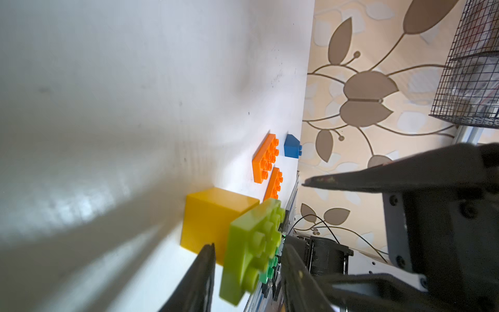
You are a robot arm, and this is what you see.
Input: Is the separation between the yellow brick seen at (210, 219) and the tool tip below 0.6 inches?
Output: No.
